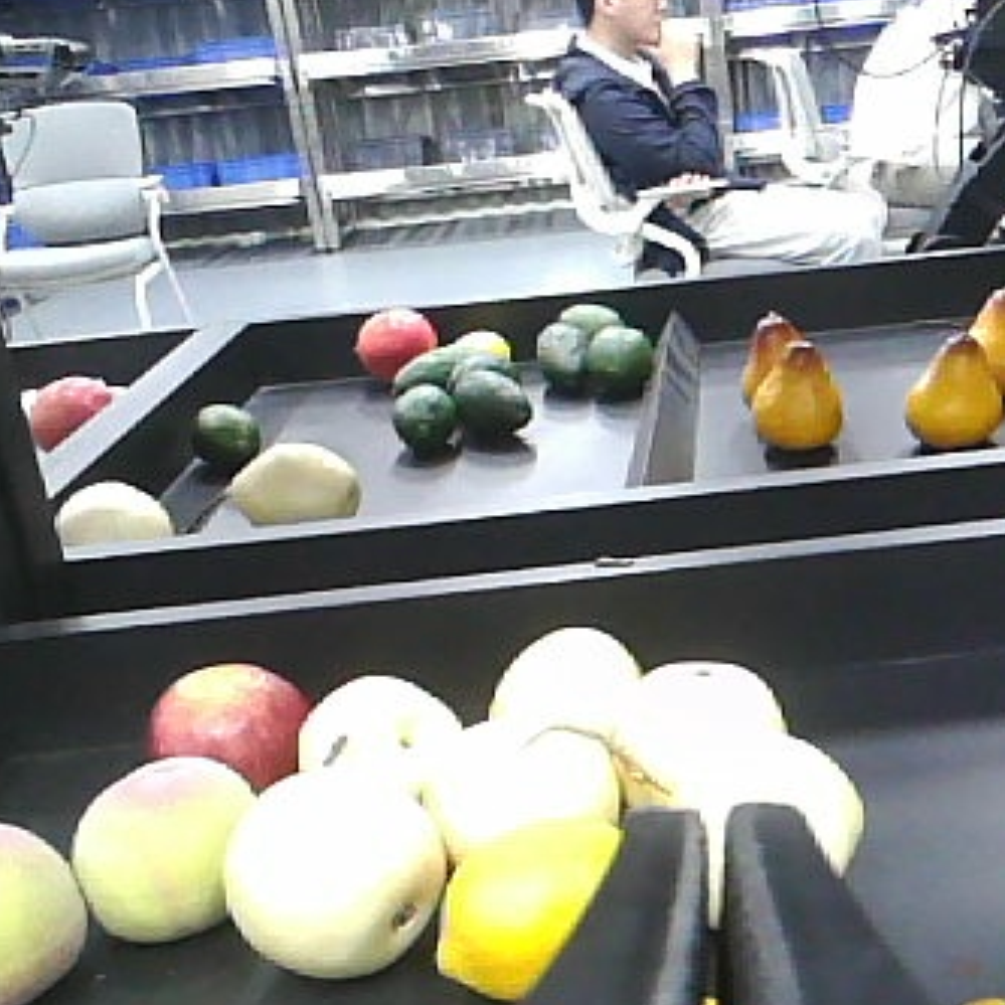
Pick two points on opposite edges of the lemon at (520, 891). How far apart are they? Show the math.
Real size ≈ 6.9 cm
Edge pixels: (472, 988), (556, 821)
Size in the image = √((556 - 472)² + (988 - 821)²) = 187 px
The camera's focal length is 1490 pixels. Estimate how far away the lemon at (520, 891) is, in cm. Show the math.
Distance = focal length · real size / size in the image = 1490 · 6.9 / 187 = 55.0 cm
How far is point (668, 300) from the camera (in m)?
1.584
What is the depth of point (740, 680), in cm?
68.1
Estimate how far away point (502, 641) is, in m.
0.824
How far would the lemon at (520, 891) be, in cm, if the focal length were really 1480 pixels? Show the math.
Distance = focal length · real size / size in the image = 1480 · 6.9 / 187 = 54.6 cm
